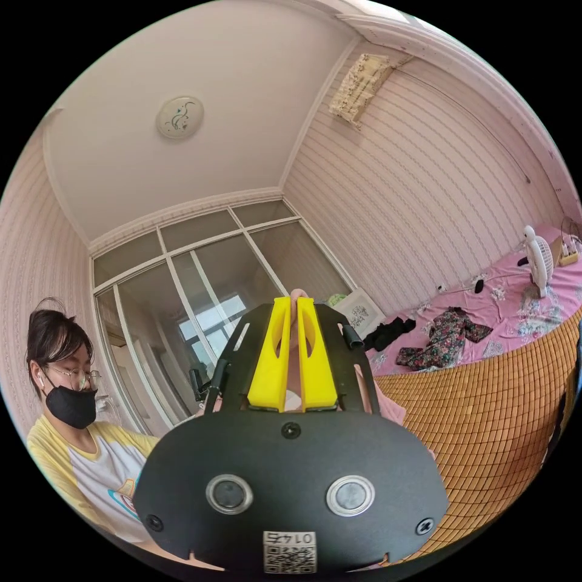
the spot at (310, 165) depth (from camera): 195.9 cm
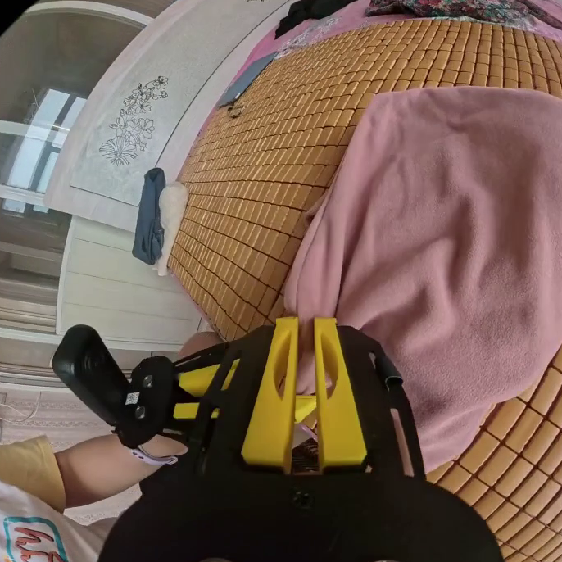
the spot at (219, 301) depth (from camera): 42.8 cm
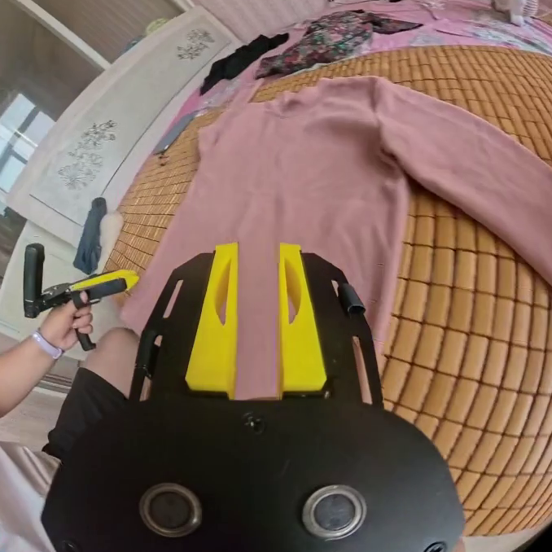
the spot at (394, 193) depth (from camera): 27.0 cm
